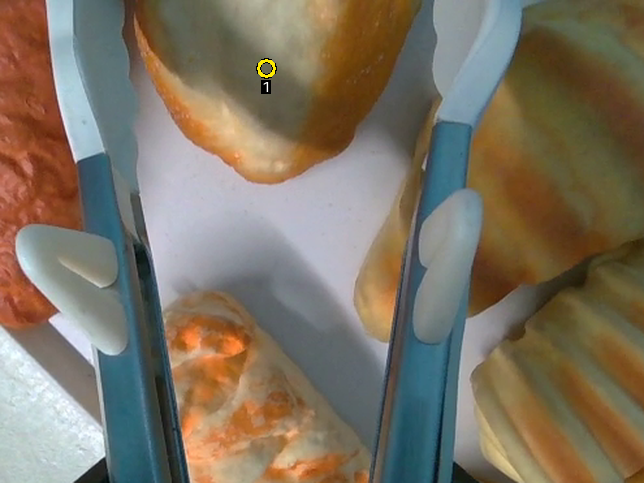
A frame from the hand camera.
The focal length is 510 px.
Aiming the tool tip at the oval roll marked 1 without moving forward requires 0.2 cm left and 6.5 cm up.
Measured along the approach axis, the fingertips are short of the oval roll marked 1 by 7.1 cm.
